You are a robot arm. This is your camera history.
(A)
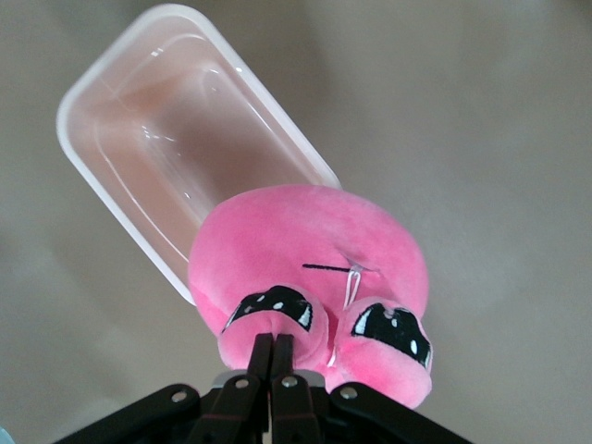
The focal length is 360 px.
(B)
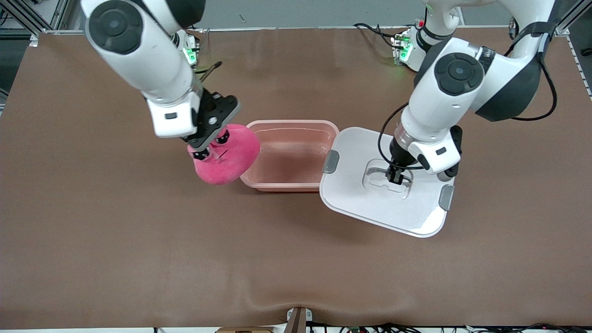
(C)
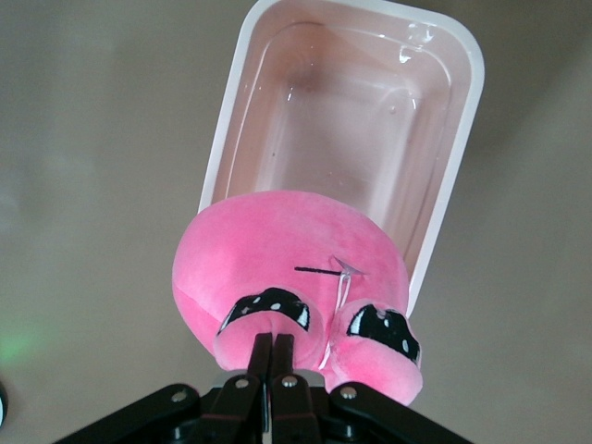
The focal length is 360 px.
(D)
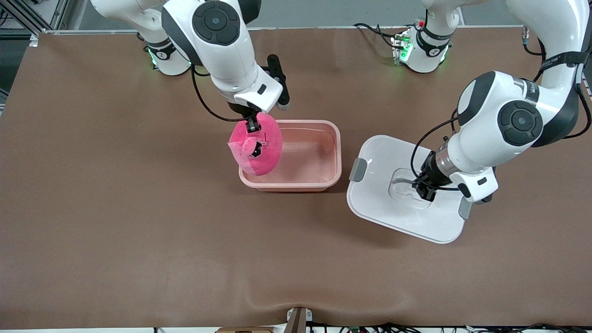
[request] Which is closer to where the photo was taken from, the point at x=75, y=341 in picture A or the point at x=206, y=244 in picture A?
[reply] The point at x=206, y=244 in picture A is nearer.
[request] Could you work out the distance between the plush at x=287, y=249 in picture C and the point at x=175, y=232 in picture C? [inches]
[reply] Just about 14.2 inches.
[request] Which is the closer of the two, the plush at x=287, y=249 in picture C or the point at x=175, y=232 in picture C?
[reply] The plush at x=287, y=249 in picture C, by the look of it.
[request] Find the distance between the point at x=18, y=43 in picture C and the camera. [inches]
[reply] 20.1 inches, roughly.
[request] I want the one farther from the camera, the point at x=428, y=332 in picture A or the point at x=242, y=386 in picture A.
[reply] The point at x=428, y=332 in picture A, by depth.
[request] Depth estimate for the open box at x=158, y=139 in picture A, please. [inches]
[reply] The camera is 21.9 inches from the open box at x=158, y=139 in picture A.
